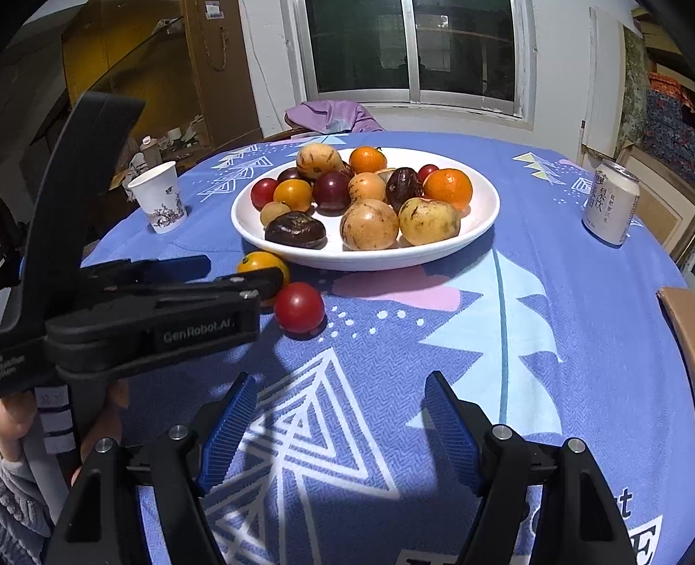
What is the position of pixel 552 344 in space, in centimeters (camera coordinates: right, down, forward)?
(12.8, 3.6, 13.8)

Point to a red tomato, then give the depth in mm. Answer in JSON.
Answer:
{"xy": [299, 307], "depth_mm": 160}

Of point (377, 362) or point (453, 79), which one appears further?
point (453, 79)

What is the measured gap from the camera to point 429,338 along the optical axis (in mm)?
163

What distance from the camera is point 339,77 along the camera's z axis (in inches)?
47.70

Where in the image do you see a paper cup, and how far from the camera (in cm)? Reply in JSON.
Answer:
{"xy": [159, 203], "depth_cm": 29.3}

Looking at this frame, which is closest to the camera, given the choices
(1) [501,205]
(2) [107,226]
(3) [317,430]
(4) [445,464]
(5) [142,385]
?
(4) [445,464]

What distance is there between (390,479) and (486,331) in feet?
0.35

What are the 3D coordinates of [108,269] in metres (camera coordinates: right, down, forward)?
(-0.133, -0.010, 0.116)

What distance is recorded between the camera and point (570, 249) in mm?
217

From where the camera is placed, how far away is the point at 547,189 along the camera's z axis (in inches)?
12.74

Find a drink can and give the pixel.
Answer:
(611,203)

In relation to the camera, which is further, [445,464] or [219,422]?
[445,464]

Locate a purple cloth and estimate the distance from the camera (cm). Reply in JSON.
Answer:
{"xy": [336, 116], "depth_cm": 97.8}

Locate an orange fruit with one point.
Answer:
(259, 262)

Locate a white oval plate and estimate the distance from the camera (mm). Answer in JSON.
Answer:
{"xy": [478, 228], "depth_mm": 181}

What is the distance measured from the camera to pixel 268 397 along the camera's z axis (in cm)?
14.1

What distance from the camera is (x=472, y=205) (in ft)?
0.83

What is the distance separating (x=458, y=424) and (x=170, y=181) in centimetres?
38.3

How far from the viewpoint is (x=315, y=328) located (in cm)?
17.5

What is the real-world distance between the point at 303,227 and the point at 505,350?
6.54 inches

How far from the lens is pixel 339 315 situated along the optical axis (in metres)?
0.18

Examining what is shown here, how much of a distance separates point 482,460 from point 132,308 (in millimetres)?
117
